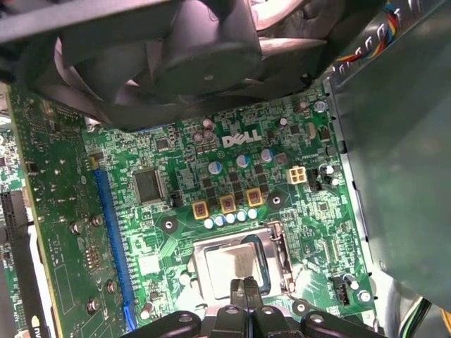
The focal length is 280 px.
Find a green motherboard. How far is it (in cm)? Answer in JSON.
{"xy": [194, 183], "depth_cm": 18.9}
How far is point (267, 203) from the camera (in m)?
0.19
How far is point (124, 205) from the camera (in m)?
0.19
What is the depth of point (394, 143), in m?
0.14
